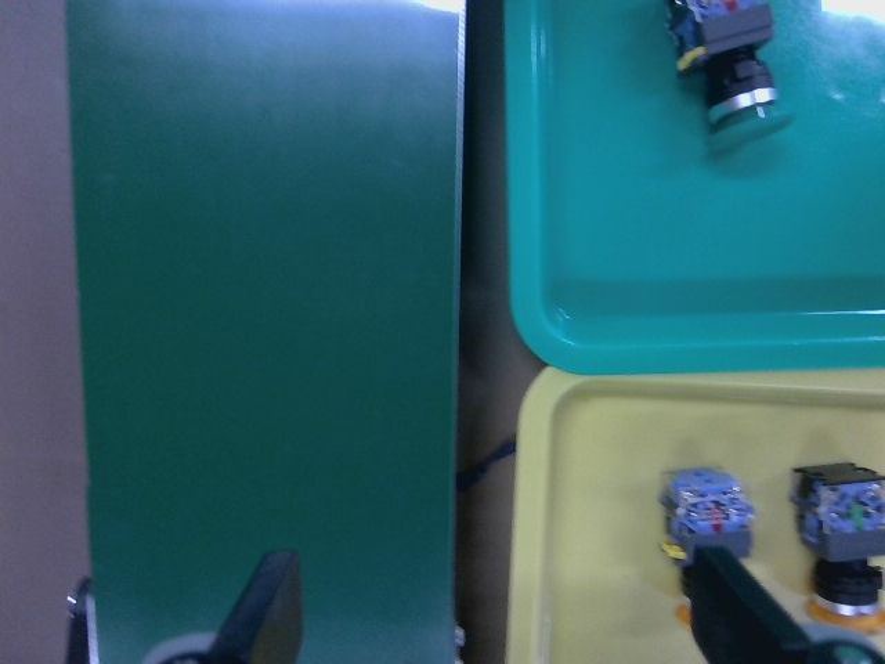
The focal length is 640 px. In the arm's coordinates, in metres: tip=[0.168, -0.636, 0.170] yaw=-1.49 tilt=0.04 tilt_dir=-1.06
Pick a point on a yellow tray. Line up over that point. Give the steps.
Yellow tray: at (595, 584)
Going straight down, the gripper lands at: (459, 420)
Gap right in the image ≈ 0.071 m
Gap up in the image ≈ -0.090 m
Image right, in the arm's axes = (cos(yaw), sin(yaw)) = (cos(-1.49), sin(-1.49)) = (0.081, -0.997)
Image up, in the arm's axes = (-sin(yaw), cos(yaw)) = (0.997, 0.081)
Move = gap right × image right + gap up × image up = 0.071 × (0.081, -0.997) + (-0.090) × (0.997, 0.081) = (-0.084, -0.078) m
Goal = tip + move = (0.168, -0.636) + (-0.084, -0.078) = (0.084, -0.714) m
Distance to move = √((-0.084)² + (-0.078)²) = 0.115 m
Lined up before the move (within 0.02 m)? 0.115 ≥ 0.02, so no
